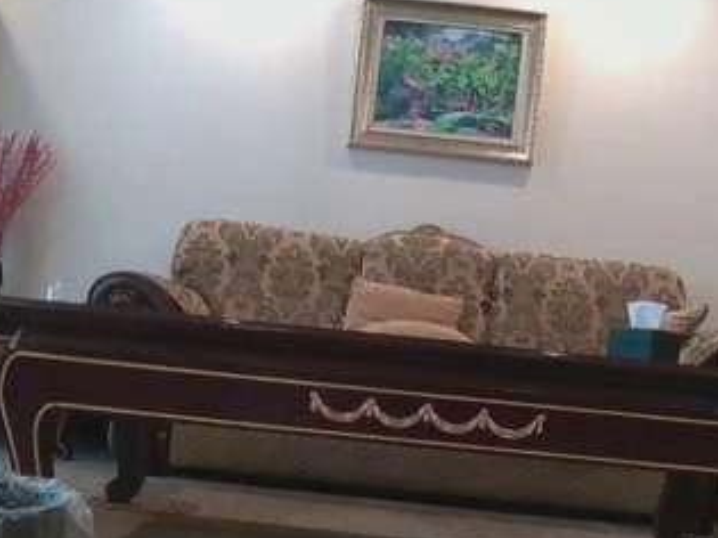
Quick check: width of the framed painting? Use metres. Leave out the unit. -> 0.77
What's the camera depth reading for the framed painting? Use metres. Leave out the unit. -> 3.83
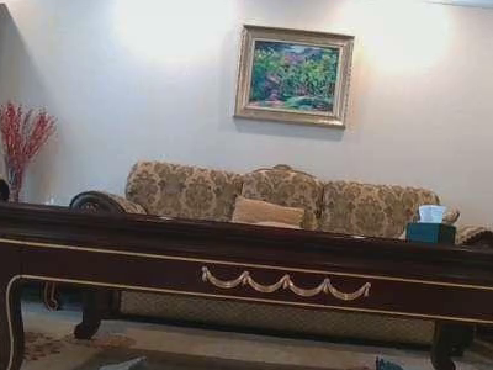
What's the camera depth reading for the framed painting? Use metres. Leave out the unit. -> 3.41
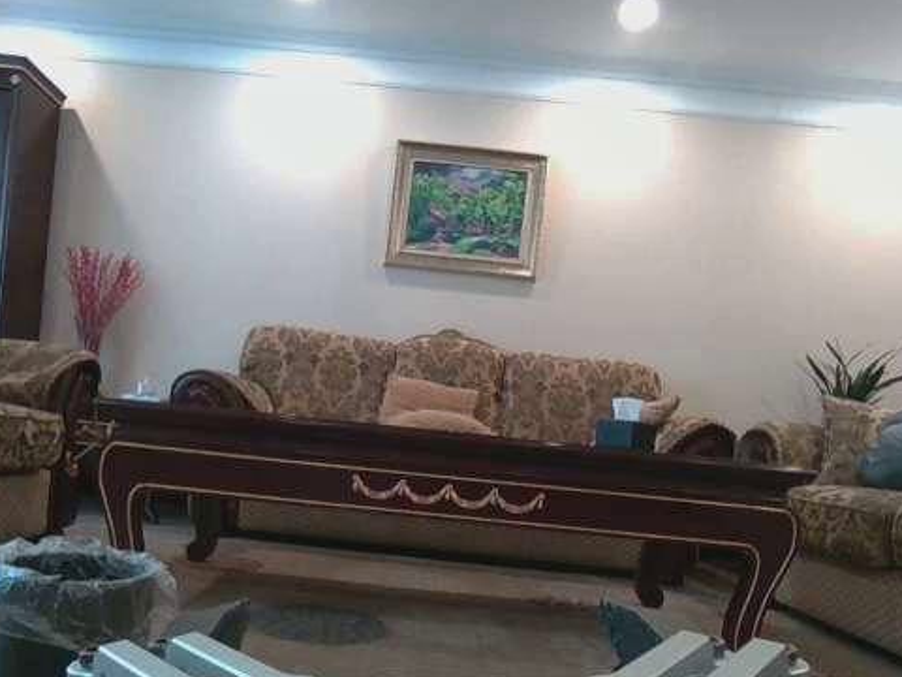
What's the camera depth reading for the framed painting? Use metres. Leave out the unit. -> 3.85
